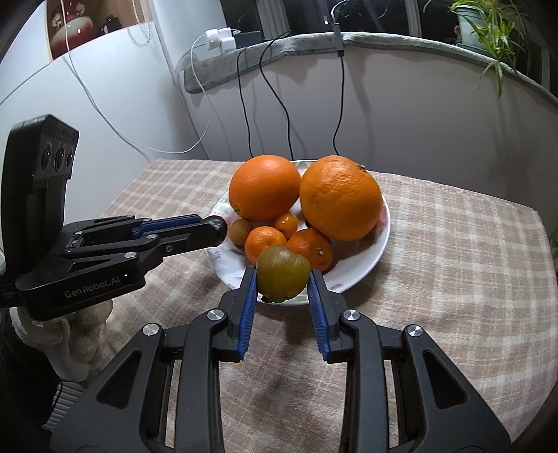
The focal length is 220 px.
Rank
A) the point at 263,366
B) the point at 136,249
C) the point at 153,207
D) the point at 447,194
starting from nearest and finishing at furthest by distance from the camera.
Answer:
the point at 136,249, the point at 263,366, the point at 447,194, the point at 153,207

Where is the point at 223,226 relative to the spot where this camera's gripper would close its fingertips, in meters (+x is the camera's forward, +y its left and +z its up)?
(0.036, 0.046, 0.032)

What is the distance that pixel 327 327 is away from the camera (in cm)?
7.3

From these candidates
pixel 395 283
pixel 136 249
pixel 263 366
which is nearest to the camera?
pixel 136 249

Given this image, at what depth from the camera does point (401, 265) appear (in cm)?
17.3

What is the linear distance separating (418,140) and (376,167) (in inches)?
4.77

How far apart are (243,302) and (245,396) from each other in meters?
0.103

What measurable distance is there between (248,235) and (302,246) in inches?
1.99

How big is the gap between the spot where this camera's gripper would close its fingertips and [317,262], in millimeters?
42

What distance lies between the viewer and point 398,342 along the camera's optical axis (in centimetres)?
6.3

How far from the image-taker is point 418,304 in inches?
5.62

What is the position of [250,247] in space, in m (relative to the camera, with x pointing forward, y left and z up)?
(0.180, 0.025, -0.023)

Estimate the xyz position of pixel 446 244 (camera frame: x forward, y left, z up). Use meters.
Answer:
(0.172, -0.171, -0.025)

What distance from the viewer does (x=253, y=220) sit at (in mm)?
203

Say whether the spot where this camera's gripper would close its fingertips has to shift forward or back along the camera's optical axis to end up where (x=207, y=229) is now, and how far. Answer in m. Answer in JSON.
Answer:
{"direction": "forward", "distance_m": 0.021}

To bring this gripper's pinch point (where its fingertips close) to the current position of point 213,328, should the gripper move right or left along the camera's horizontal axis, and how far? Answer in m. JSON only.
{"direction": "left", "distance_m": 0.026}

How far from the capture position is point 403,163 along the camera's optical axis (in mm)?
401

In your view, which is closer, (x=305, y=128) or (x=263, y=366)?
(x=263, y=366)

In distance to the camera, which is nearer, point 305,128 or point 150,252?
point 150,252

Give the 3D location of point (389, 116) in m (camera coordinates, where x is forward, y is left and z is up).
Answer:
(0.347, -0.213, 0.203)

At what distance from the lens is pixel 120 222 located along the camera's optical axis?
0.142 m

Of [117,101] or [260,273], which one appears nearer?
[260,273]

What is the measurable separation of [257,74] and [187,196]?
0.304 metres

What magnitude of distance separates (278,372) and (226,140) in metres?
0.579

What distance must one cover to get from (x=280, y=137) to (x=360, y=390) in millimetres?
519

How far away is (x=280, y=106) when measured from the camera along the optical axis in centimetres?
43.3

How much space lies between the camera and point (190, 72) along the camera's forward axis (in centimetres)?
42.2
